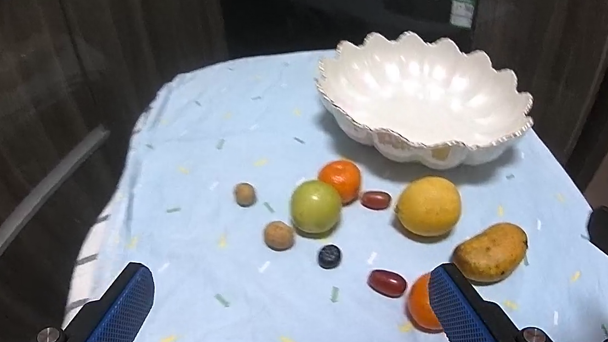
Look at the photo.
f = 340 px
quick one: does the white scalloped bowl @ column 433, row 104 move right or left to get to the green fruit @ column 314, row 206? left
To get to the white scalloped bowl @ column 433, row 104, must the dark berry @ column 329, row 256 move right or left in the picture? right
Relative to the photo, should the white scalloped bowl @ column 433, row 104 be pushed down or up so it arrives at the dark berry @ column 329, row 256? down
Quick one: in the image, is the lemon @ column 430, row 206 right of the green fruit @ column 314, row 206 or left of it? right
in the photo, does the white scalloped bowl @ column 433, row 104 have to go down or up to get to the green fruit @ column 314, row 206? down
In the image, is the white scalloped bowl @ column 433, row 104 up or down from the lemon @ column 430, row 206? up
